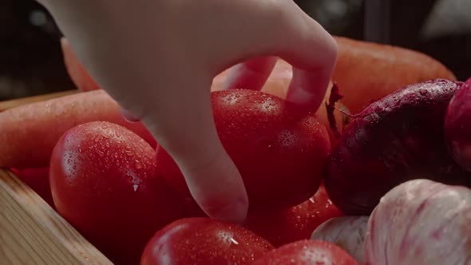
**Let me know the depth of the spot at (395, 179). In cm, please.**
roughly 35.4 cm

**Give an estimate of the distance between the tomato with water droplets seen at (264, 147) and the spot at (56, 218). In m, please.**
roughly 0.108 m

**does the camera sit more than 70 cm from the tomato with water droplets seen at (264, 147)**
no

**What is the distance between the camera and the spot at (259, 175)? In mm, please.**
roughly 383 mm

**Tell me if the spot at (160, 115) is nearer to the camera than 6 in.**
no

